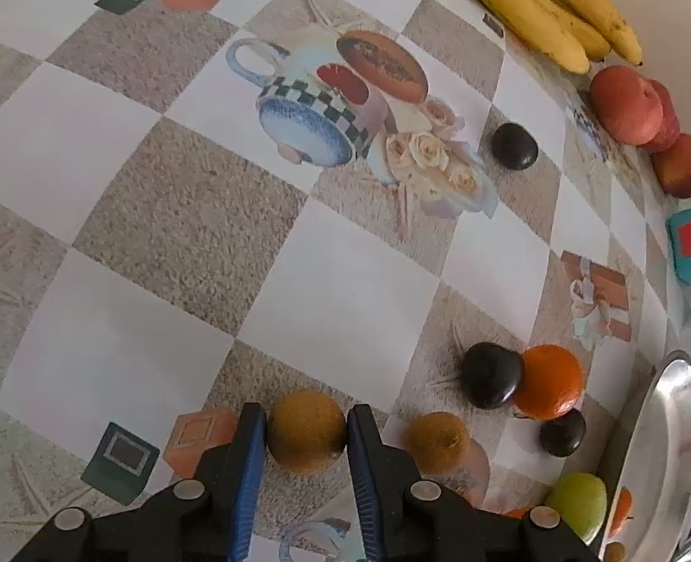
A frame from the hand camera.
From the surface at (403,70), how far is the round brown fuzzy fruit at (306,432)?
~17.7 centimeters
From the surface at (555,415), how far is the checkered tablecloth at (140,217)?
~18.8 centimeters
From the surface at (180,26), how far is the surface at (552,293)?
~23.1 centimeters
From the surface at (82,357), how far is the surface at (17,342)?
~2.5 centimeters
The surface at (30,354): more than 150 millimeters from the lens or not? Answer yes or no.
No
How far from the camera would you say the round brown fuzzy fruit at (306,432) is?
~11.3 centimeters
